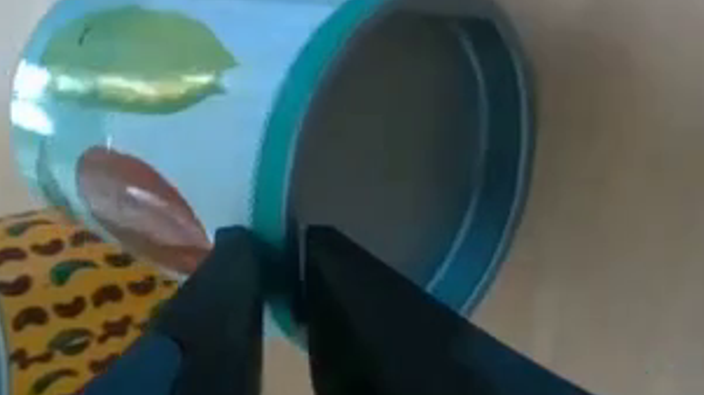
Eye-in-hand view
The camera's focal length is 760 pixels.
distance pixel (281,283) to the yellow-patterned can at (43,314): 0.12m
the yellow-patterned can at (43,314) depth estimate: 0.20m
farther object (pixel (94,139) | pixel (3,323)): pixel (3,323)
